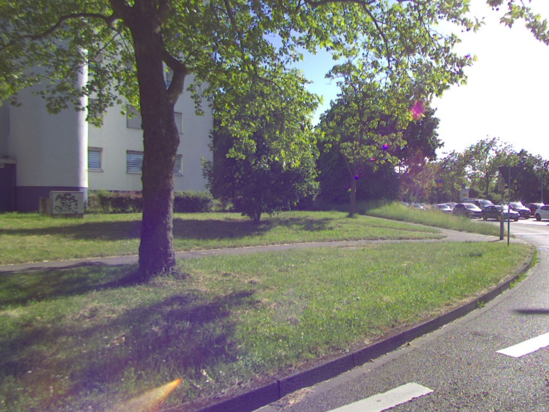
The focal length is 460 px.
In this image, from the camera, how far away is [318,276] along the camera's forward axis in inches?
344

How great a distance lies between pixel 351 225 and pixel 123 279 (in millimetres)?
15264

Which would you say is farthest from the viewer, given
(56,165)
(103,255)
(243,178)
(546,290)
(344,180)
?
(344,180)

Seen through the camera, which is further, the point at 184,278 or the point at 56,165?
the point at 56,165

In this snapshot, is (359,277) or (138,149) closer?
(359,277)

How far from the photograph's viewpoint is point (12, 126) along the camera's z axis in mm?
24239

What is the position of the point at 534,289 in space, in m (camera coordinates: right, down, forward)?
(4.86, 1.51, 8.14)

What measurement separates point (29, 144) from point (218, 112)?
13.2 m

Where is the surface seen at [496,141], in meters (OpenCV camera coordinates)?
(33.84, -9.42, 66.79)

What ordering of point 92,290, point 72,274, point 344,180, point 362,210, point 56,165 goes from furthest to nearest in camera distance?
point 344,180 > point 362,210 > point 56,165 > point 72,274 > point 92,290

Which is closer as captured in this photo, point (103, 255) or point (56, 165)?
point (103, 255)

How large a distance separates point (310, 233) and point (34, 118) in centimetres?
1401

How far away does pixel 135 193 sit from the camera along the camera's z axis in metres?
30.1

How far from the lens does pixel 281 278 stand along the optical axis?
8.28 meters

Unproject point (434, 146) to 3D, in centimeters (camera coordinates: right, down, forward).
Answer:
(1530, -552, 4248)

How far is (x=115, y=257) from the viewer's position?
1234 centimetres

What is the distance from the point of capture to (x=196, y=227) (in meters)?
18.2

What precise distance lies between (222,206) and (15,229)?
561 inches

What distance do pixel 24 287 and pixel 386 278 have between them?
597 cm

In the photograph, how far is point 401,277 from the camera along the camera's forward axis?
320 inches

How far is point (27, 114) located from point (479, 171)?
6338 centimetres

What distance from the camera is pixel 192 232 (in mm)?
16915

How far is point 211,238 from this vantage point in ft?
53.7
